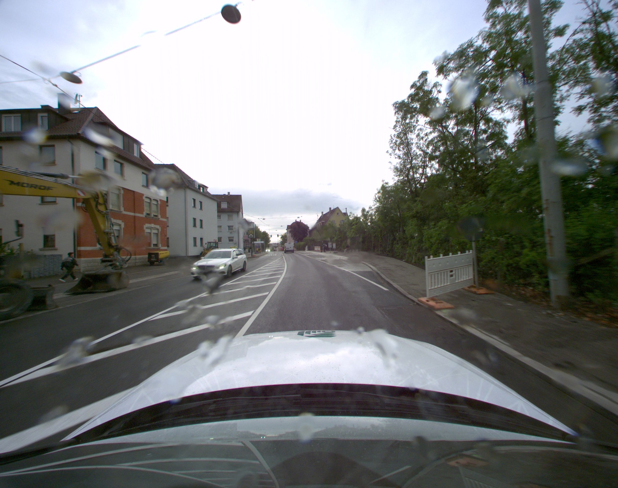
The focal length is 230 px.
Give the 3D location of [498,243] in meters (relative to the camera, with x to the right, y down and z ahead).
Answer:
(5.19, 0.04, 6.47)

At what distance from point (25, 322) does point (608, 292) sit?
1164cm

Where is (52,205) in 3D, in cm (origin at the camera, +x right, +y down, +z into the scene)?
(-1902, -266, 1686)

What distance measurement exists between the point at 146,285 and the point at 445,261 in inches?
460

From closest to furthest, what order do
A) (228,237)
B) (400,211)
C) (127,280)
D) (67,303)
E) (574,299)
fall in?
(574,299) < (67,303) < (127,280) < (400,211) < (228,237)

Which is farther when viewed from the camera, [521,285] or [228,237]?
[228,237]

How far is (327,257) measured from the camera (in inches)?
1126

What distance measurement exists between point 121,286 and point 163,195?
20475 mm

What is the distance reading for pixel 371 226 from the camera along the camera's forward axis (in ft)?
97.2

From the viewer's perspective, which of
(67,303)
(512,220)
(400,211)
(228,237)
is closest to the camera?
(512,220)

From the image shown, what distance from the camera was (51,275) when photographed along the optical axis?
48.9 ft

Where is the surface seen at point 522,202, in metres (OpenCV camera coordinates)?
(5.53, -1.04, 6.12)

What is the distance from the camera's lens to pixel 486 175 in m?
7.98

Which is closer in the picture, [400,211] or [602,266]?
[602,266]

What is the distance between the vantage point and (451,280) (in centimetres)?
609

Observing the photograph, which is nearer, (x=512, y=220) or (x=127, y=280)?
(x=512, y=220)

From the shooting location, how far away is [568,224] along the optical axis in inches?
204

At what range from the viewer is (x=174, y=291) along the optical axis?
27.3 feet

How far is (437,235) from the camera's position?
1020 centimetres

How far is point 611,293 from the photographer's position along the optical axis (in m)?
3.76

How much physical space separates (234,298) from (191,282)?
16.5ft

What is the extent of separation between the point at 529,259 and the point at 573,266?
0.75 metres

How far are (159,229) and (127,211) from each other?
176 inches
